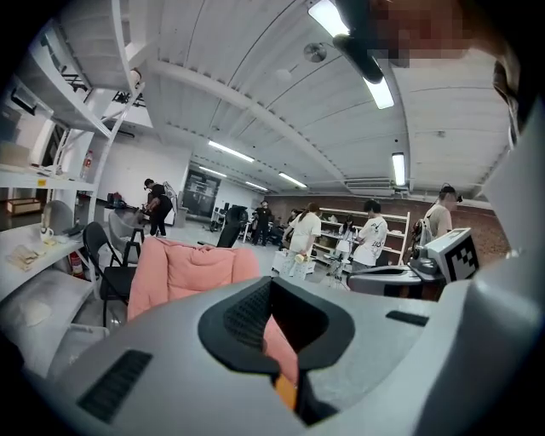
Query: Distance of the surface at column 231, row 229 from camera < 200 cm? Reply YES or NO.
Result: YES
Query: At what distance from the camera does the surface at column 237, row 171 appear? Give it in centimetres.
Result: 513.9 cm
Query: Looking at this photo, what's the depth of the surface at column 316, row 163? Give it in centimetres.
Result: 337.5 cm
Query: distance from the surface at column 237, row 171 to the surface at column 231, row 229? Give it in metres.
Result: 4.747 m
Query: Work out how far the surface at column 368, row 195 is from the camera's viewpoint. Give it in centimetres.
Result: 362.9 cm
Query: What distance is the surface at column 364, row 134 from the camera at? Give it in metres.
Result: 1.768 m
